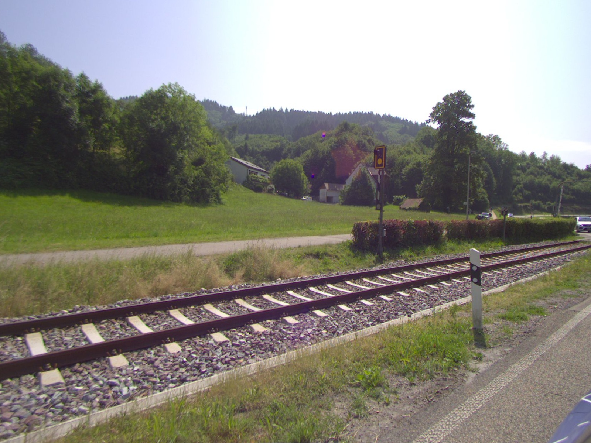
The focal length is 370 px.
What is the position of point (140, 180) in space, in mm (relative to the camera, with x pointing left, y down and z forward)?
(19578, -4967, 46589)

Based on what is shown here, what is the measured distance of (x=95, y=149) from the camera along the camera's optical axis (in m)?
49.4

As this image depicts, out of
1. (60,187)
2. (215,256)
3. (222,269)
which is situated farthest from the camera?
(60,187)

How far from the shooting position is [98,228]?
764 inches

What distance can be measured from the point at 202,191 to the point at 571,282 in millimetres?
50587

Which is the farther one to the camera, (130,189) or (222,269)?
(130,189)

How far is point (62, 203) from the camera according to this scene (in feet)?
115

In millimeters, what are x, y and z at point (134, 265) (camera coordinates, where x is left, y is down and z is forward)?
(3937, 1043, 8999)

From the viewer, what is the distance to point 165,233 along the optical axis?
18653 mm

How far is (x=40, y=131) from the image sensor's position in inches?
1609

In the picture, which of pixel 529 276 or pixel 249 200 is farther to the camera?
pixel 249 200

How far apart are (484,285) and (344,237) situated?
811 centimetres

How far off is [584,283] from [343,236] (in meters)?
10.1

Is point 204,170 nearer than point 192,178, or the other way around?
point 192,178

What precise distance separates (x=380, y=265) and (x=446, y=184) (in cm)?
7369

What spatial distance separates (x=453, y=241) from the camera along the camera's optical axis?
1872 cm

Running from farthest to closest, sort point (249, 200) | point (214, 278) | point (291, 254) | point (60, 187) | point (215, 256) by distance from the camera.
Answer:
1. point (249, 200)
2. point (60, 187)
3. point (291, 254)
4. point (215, 256)
5. point (214, 278)

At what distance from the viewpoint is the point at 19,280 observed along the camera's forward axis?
7.10 m

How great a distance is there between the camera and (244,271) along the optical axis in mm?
10407

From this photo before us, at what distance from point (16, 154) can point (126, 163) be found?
467 inches

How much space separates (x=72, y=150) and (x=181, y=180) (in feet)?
46.4

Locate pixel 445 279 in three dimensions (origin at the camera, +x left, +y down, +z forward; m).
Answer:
(-3.92, 1.46, 9.55)

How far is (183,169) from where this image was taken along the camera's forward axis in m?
54.3
